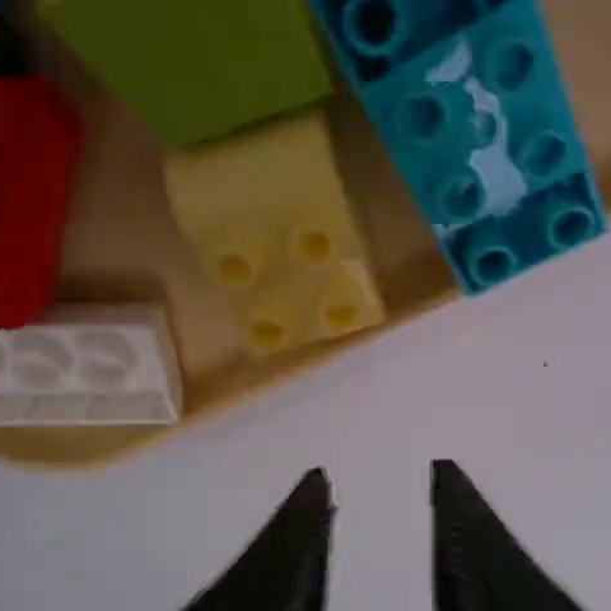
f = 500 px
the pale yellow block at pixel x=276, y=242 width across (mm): 32
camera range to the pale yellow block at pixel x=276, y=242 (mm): 98
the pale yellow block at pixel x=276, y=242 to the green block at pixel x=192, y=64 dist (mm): 34
